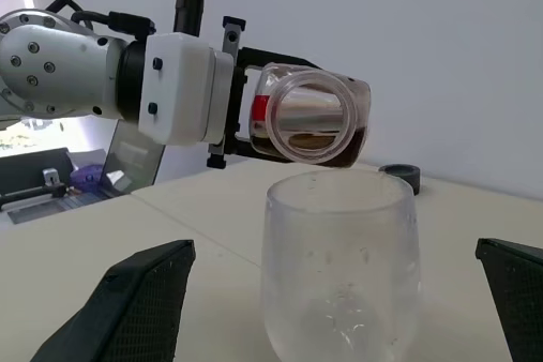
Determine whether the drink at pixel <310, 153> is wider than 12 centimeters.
nope
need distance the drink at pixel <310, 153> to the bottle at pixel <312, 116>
1.7 centimeters
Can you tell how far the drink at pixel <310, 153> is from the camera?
19.5 centimeters
